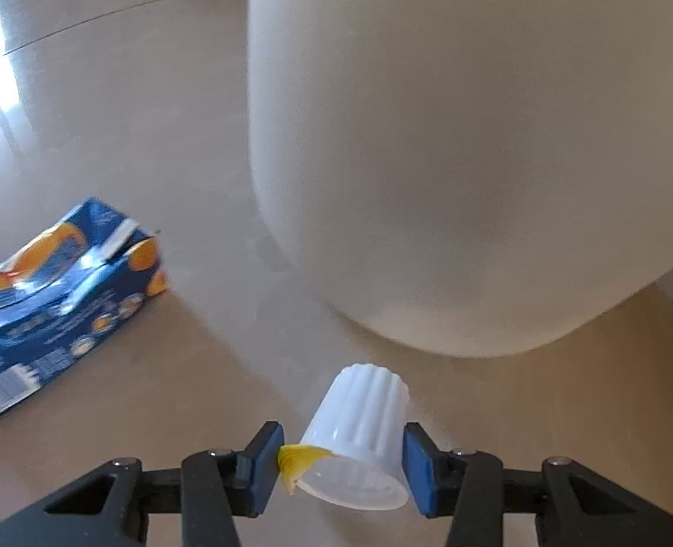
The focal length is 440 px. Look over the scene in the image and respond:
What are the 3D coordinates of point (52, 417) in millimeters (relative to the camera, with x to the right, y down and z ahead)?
(-126, 59, 158)

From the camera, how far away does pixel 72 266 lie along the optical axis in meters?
0.166

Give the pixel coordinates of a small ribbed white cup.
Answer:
(358, 438)

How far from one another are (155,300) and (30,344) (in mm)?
63

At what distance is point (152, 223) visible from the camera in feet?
0.696

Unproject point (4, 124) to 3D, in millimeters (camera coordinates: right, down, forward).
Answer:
(-239, -115, 241)

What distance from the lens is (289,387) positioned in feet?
0.594

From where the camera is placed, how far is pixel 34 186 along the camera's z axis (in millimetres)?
214

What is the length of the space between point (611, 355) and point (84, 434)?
27.4 cm

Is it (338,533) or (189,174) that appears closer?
(338,533)

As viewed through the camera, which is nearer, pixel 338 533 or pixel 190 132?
pixel 338 533

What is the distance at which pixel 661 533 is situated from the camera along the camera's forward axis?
5.0cm

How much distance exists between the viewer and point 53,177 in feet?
0.719

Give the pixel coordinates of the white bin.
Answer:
(495, 138)

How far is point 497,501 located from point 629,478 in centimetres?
17.8

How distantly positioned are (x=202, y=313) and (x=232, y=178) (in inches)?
3.15

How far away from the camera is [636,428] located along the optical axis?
195 millimetres

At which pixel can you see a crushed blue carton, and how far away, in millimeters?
[37,298], 154 millimeters

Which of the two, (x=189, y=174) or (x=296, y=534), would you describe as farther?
(x=189, y=174)

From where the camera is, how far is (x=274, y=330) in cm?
19.3
